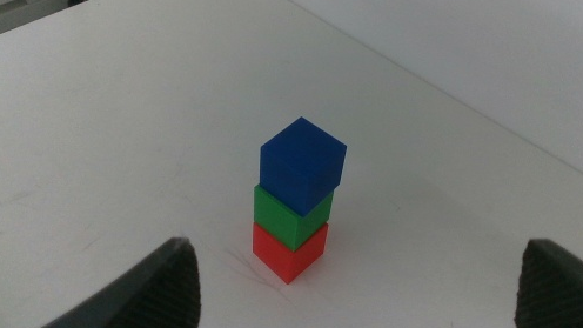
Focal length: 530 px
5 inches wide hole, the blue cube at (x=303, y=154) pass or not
yes
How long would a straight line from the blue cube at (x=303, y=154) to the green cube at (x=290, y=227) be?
2.9 inches
